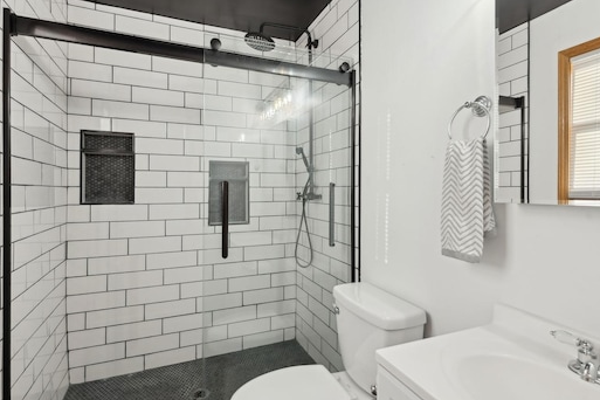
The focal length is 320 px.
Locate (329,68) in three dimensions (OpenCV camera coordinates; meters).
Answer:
(0.17, -0.78, 1.93)

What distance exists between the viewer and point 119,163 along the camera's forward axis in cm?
222

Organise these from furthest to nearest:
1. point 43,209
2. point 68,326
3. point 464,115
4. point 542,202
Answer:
point 68,326 → point 43,209 → point 464,115 → point 542,202

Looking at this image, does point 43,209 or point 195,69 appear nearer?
point 43,209

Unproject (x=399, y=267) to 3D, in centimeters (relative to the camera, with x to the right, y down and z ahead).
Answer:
(48, 33, 159)

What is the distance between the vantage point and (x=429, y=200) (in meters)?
1.41

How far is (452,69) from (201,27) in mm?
1959

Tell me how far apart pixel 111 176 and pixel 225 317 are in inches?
50.5

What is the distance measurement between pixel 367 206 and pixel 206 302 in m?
1.02

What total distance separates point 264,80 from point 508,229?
134cm

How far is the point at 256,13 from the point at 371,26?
0.95 meters

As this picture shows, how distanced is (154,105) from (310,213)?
1.37 metres

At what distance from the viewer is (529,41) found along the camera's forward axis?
103cm

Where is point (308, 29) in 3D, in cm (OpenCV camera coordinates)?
(6, -132, 252)

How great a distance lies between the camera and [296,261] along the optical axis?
1947 mm

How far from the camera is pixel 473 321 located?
4.04 ft

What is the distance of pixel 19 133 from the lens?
1.43 m

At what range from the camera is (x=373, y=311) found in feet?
4.52

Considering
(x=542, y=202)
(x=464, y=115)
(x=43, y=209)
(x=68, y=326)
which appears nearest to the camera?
(x=542, y=202)

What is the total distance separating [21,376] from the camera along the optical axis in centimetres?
141

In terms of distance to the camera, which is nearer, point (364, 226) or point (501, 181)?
point (501, 181)

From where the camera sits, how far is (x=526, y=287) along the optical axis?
106 centimetres

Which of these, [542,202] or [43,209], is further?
[43,209]
